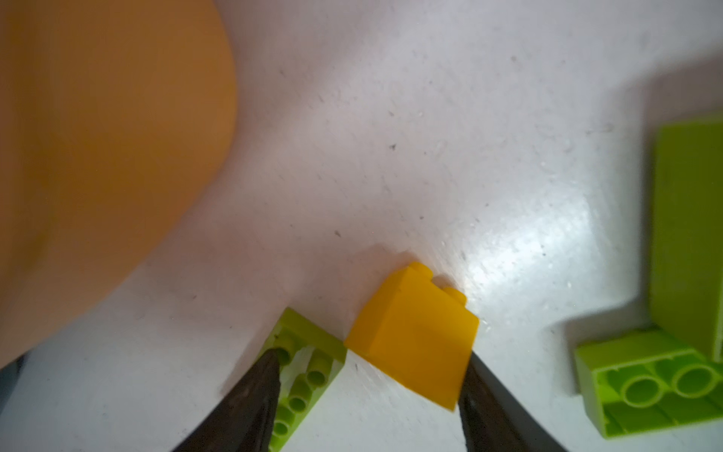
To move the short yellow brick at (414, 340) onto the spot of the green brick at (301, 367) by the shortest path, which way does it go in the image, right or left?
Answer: Left.
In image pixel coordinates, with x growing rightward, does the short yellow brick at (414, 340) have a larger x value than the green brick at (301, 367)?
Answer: Yes.
